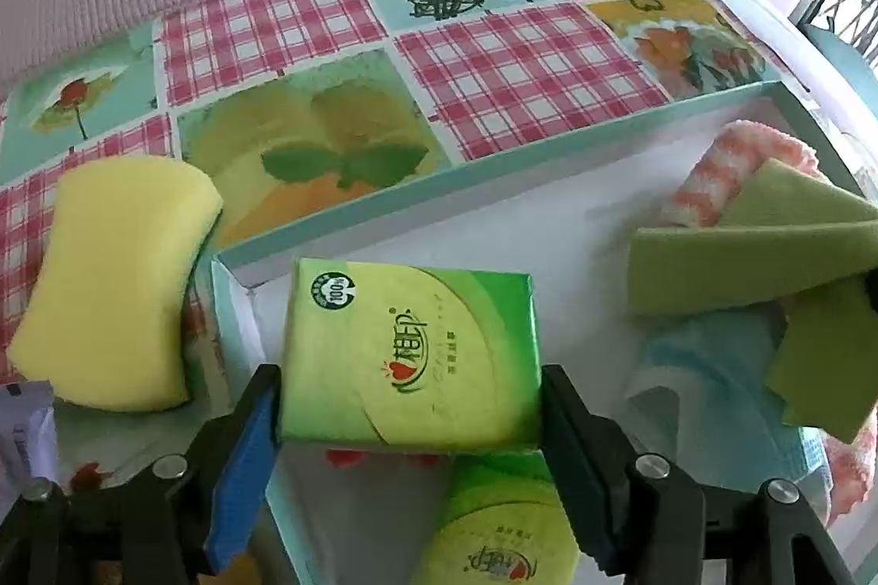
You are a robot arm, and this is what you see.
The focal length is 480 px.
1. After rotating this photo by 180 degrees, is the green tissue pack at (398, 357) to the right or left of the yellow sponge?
left
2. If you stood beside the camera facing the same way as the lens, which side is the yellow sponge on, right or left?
left
